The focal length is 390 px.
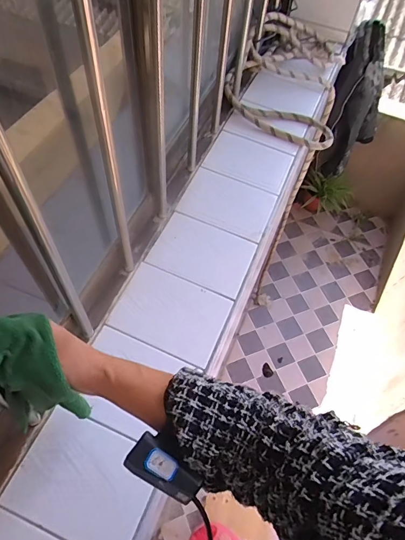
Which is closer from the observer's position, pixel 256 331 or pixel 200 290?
pixel 200 290

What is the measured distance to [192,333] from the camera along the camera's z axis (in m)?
0.654

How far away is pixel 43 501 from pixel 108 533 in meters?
0.095

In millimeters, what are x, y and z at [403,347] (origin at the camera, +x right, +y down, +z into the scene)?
(699, 271, 1339)

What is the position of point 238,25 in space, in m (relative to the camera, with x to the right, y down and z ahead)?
(0.082, -0.558, 0.879)

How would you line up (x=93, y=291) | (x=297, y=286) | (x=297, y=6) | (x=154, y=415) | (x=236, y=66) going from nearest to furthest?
(x=154, y=415) → (x=93, y=291) → (x=236, y=66) → (x=297, y=6) → (x=297, y=286)

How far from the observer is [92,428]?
1.800 feet

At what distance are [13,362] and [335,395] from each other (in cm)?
150.0

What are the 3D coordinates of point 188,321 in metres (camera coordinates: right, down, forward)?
(-0.024, 0.089, 0.664)

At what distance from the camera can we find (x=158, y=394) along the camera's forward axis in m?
0.374

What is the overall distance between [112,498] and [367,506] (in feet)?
1.283

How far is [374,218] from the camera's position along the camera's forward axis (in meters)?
2.102

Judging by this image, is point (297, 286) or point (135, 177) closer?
point (135, 177)

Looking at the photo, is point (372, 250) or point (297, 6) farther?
point (372, 250)

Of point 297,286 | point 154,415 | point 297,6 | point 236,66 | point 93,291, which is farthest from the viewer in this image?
point 297,286

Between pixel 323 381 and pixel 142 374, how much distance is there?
1.443 metres

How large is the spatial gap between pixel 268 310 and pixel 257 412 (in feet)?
4.890

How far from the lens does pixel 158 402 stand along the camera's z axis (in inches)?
14.65

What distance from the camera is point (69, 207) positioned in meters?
0.839

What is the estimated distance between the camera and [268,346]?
5.677 feet

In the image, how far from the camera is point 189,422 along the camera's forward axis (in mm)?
340

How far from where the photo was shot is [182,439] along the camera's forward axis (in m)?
0.336

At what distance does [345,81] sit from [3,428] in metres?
1.669
